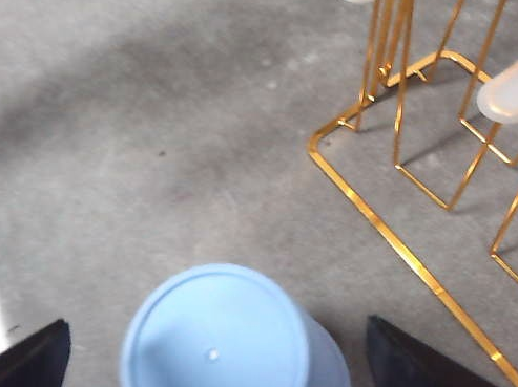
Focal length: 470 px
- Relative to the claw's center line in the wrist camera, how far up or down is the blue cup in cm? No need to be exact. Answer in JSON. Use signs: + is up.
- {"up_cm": -2}
